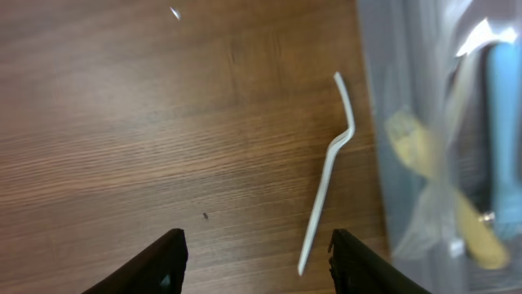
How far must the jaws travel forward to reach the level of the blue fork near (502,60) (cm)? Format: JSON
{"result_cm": 13.5}
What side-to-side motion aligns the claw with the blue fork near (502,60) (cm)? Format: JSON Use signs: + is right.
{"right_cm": 18.2}
